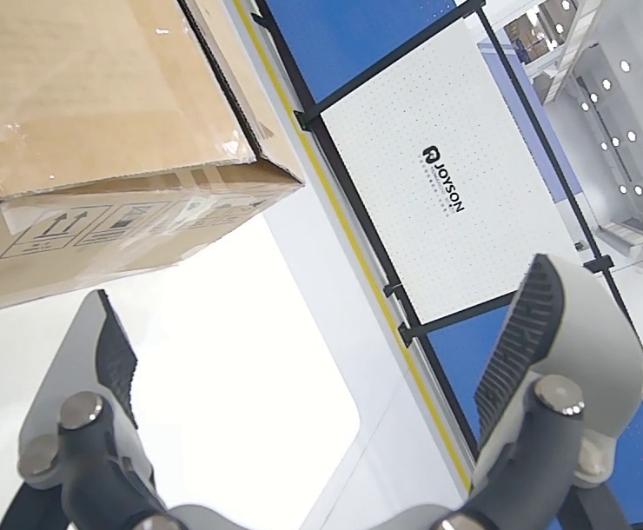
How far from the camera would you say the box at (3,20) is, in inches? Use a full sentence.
The box at (3,20) sits 6.2 inches from the camera.
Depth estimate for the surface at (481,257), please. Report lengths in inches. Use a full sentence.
The estimated depth of the surface at (481,257) from the camera is 91.3 inches.
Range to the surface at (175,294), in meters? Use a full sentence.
The depth of the surface at (175,294) is 0.392 meters.
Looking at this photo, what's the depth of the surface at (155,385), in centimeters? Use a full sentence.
The estimated depth of the surface at (155,385) from the camera is 34.5 centimeters.
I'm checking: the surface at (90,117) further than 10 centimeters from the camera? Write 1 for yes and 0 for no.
1
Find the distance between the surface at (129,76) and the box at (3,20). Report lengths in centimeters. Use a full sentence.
The segment joining the surface at (129,76) and the box at (3,20) has a length of 5.0 centimeters.
